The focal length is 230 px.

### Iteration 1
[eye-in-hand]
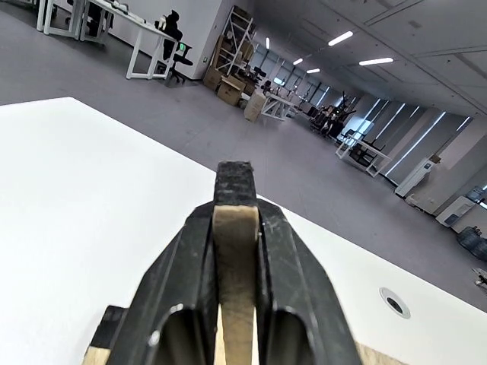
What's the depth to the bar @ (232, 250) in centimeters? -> About 6.9 cm.
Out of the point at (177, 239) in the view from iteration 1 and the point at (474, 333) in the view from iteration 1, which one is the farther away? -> The point at (474, 333) in the view from iteration 1.

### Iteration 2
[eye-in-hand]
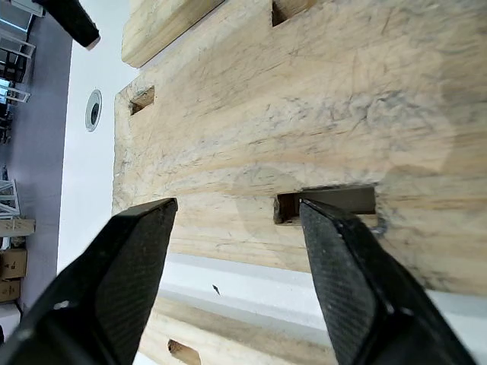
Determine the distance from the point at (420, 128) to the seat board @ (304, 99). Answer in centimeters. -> About 4.5 cm.
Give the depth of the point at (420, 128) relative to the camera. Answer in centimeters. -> About 7.8 cm.
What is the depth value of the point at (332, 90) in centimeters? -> About 9.5 cm.
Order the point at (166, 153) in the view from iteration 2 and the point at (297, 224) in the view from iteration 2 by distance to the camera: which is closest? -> The point at (297, 224) in the view from iteration 2.
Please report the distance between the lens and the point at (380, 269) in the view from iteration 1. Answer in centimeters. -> About 49.1 cm.
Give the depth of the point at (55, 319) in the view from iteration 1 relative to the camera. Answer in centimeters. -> About 16.6 cm.
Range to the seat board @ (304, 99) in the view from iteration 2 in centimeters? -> About 10.2 cm.
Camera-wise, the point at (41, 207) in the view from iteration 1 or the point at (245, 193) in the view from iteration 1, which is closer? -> The point at (245, 193) in the view from iteration 1.
